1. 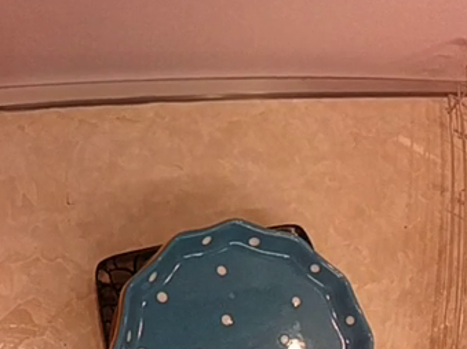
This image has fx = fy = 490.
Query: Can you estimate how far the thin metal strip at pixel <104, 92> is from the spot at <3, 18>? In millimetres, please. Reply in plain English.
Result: The actual distance between the spot at <3, 18> and the thin metal strip at pixel <104, 92> is close to 129 mm.
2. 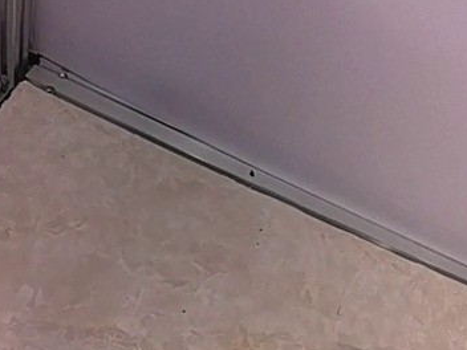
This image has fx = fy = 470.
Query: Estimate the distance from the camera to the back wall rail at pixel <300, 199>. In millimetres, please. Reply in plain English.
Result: The back wall rail at pixel <300, 199> sits 507 mm from the camera.
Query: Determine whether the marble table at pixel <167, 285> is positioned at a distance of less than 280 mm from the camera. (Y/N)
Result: N.
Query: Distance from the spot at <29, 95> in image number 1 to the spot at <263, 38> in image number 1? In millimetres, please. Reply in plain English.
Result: The actual distance between the spot at <263, 38> in image number 1 and the spot at <29, 95> in image number 1 is close to 240 mm.
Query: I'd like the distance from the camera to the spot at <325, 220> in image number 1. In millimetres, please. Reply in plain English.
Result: The photo places the spot at <325, 220> in image number 1 at a depth of 474 mm.
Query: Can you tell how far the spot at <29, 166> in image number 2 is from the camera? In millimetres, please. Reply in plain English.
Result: The spot at <29, 166> in image number 2 sits 408 mm from the camera.
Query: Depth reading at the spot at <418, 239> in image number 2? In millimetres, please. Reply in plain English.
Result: From the look of it, the spot at <418, 239> in image number 2 is 533 mm from the camera.
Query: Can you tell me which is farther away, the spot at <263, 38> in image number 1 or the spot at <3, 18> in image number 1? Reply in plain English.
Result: Comparing the spot at <263, 38> in image number 1 with the spot at <3, 18> in image number 1, the object at greater depth is the spot at <263, 38> in image number 1.
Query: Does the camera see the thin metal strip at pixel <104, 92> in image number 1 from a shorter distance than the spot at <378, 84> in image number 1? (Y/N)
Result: Y.
